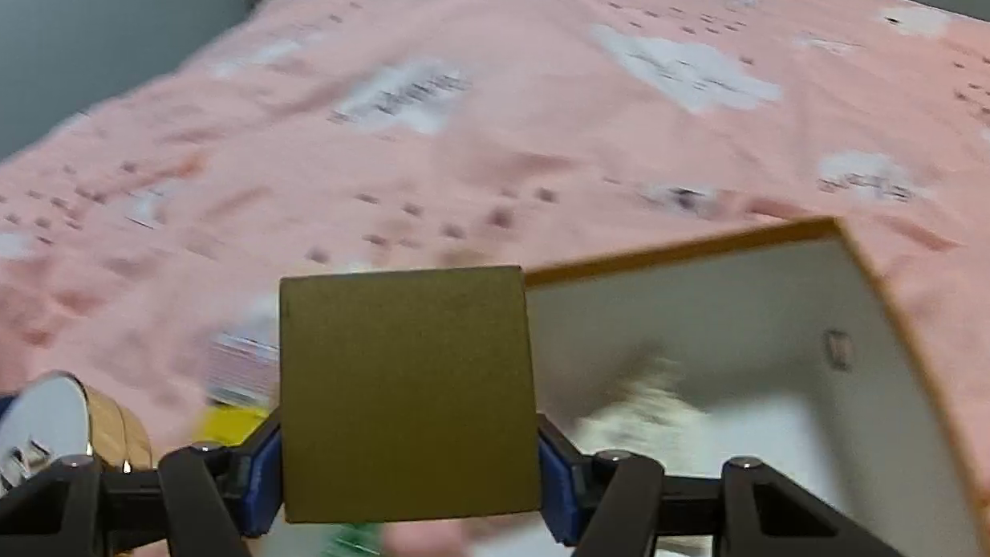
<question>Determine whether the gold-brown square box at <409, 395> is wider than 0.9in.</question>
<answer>Yes</answer>
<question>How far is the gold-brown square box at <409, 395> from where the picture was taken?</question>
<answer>Roughly 12.0cm</answer>
